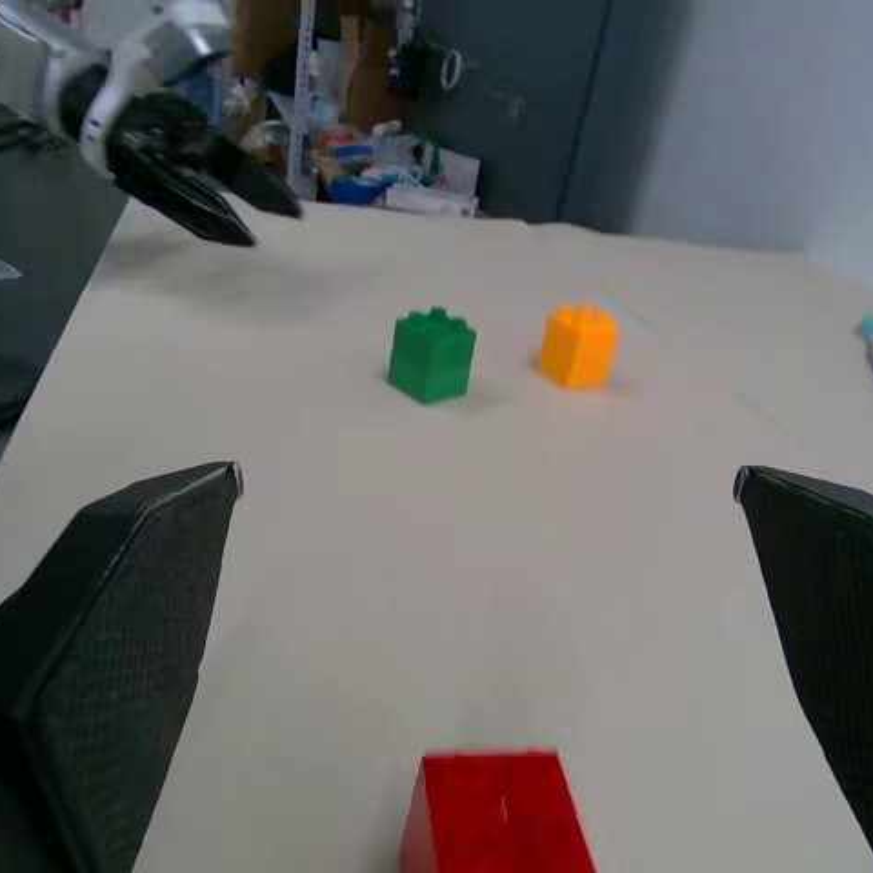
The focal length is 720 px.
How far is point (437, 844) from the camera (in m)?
0.14
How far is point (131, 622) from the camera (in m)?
0.07
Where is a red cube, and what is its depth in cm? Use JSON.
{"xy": [488, 813], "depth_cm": 14.4}
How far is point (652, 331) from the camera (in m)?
0.55
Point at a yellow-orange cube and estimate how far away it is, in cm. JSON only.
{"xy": [582, 335], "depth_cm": 41.6}
